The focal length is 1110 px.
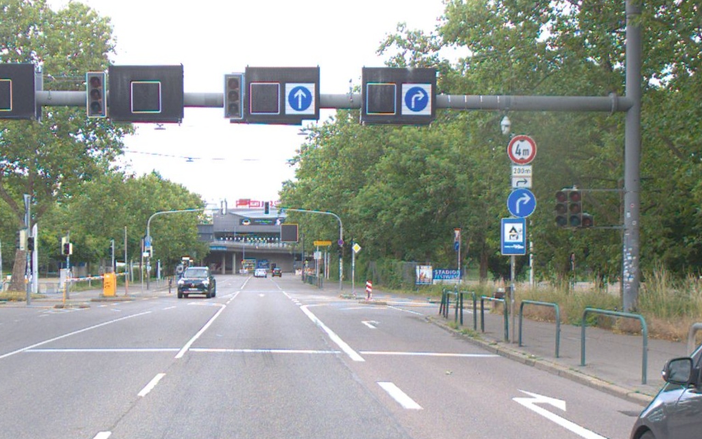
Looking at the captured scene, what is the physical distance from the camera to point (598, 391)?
50.0 feet

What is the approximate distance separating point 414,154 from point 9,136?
2986 cm

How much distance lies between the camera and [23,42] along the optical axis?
2190 inches

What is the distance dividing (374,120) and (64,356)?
36.2ft

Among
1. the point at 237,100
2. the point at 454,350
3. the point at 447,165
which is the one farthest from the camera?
the point at 447,165

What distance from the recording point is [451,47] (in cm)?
3933

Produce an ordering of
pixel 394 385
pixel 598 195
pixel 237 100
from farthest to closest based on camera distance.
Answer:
1. pixel 598 195
2. pixel 237 100
3. pixel 394 385

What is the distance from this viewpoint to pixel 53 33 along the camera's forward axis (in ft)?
187

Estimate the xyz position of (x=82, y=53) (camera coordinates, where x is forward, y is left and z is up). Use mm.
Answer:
(59534, 14514, 8531)

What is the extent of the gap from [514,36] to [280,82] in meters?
10.2

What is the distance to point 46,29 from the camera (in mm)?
56103

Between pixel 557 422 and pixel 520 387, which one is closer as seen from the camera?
pixel 557 422

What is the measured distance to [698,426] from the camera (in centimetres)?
627

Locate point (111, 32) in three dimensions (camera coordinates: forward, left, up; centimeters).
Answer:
(5730, 1244, 924)

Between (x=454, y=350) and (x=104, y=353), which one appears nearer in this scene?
(x=104, y=353)

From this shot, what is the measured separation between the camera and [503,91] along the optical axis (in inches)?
1262

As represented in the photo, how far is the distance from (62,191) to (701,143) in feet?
137

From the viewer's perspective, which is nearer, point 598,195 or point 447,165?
point 598,195

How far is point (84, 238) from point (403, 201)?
73.5 ft

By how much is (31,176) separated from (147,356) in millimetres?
42795

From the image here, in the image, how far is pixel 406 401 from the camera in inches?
521

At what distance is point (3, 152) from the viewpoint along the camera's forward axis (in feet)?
190

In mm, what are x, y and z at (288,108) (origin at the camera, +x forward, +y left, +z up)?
(26809, 1515, 2534)
